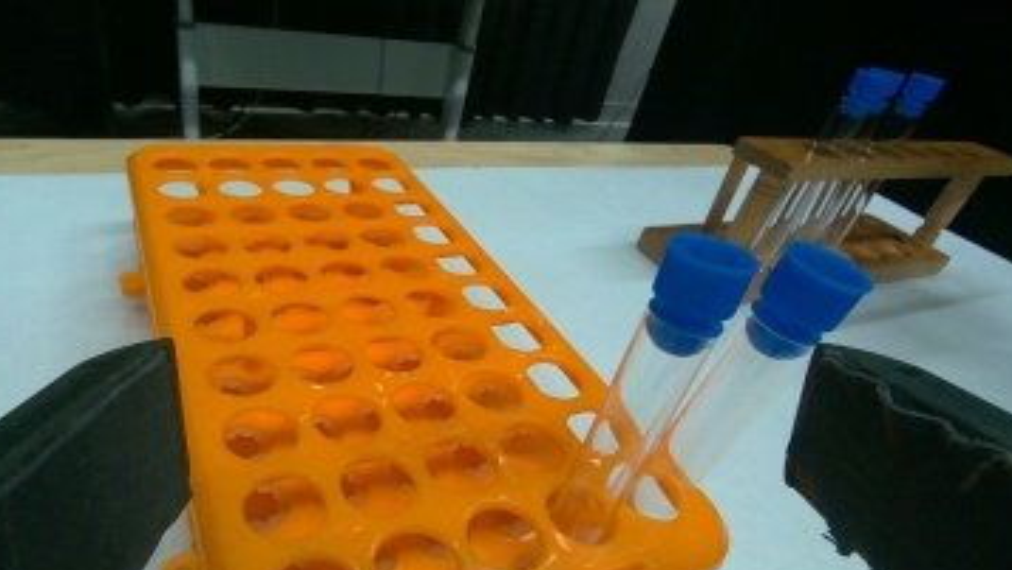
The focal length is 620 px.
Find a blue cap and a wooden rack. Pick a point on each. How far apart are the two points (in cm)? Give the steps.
Blue cap: pixel (710, 267), depth: about 10.5 cm
Wooden rack: pixel (897, 253), depth: about 42.7 cm
Offset in the image plane: about 28.3 cm
Depth offset = 42.7 - 10.5 = 32.2 cm
Total distance = sqrt(offset in the image plane^2 + depth offset^2) = sqrt(28.3^2 + 32.2^2) = 42.9 cm
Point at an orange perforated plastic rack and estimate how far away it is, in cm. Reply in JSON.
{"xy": [389, 387], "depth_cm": 17.4}
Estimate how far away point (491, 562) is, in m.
0.14
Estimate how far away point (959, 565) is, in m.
0.06
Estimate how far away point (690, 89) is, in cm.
142.1
